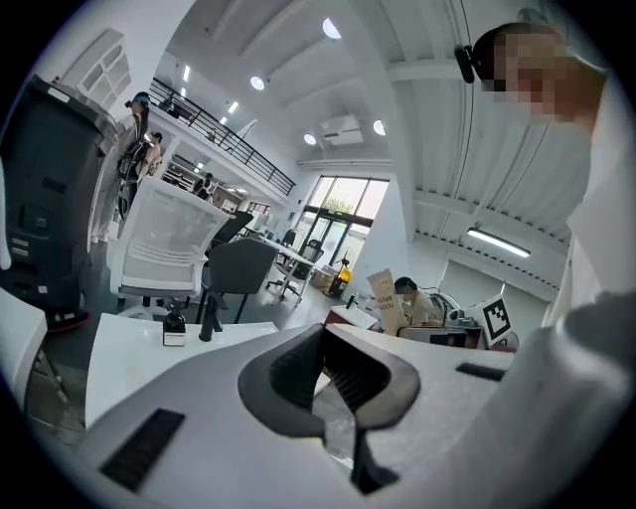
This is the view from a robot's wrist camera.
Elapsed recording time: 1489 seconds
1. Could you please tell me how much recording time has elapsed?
1489 seconds
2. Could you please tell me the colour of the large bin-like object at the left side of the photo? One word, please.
Black
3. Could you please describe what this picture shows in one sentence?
A fisheye view from a gripper shows a bright, high-ceilinged workspace with desks, office chairs, several people, a railed upper level and tall windows.
4. Compute the depth of the surface at (302, 122) in camera coordinates. Use feet. Return JSON.
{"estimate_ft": 15}
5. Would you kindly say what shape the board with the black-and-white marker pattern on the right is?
Roughly square
